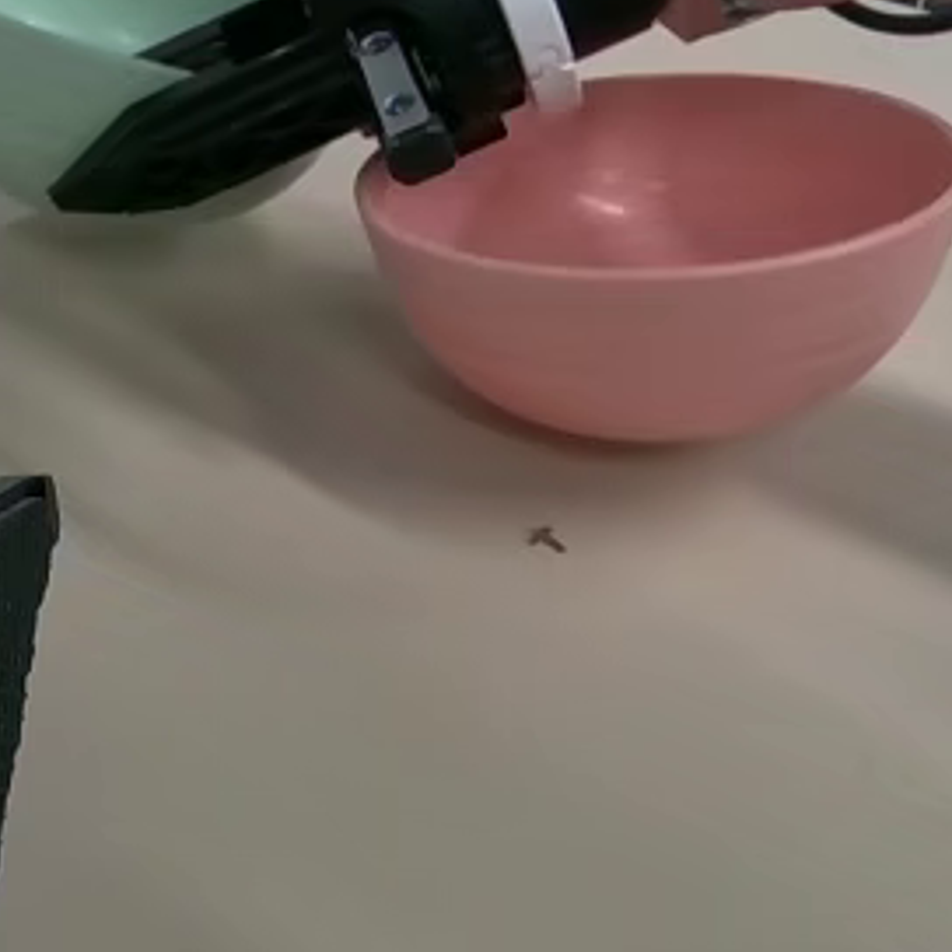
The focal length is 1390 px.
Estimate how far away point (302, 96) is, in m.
0.301
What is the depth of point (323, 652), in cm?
25.4
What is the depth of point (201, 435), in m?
0.311
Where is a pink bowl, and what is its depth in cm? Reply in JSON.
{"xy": [736, 295], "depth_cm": 26.1}
